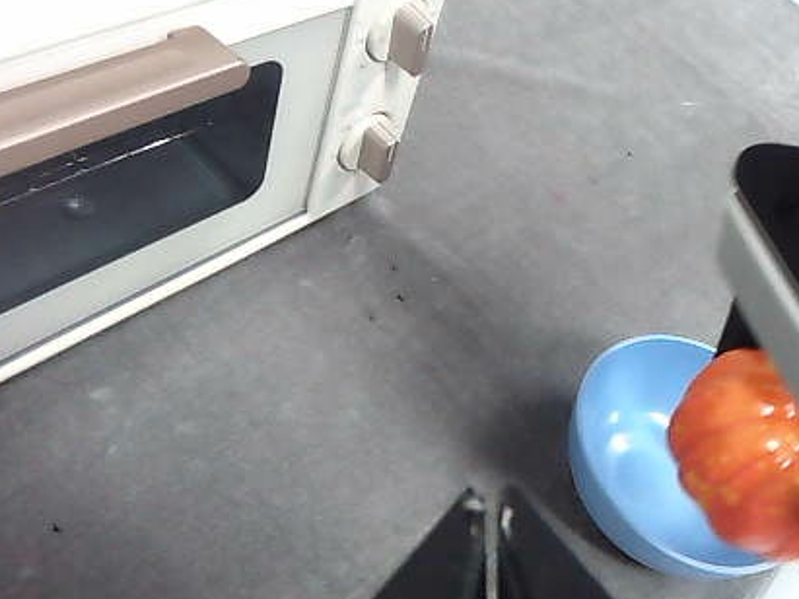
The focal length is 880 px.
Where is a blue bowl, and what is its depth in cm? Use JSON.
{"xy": [636, 380], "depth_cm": 50.5}
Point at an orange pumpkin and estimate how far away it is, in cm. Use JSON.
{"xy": [774, 485], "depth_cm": 26.7}
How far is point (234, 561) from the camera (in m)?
0.40
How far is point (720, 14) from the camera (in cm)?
86.7
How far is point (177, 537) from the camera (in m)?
0.40
